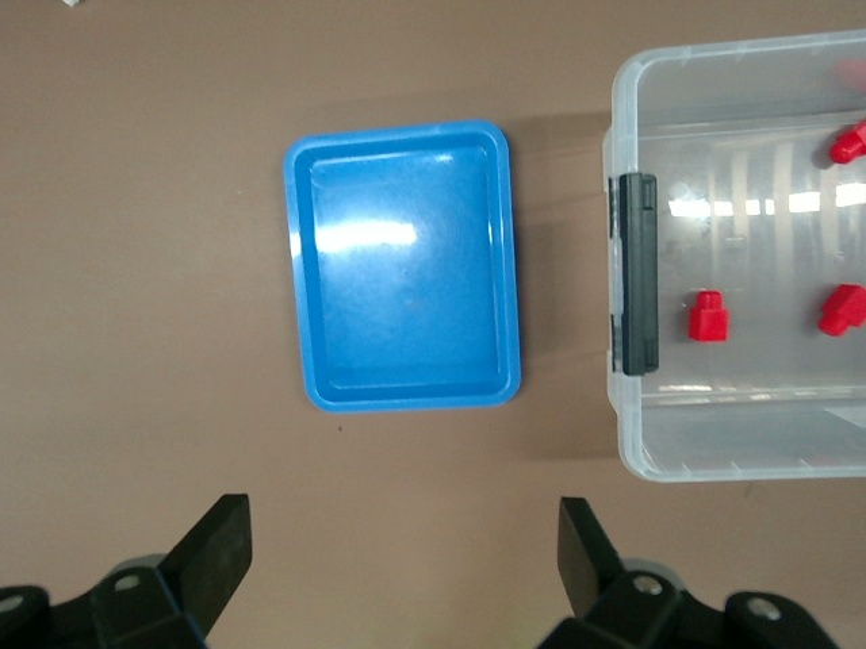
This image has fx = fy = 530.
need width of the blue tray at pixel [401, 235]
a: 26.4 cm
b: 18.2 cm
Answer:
a
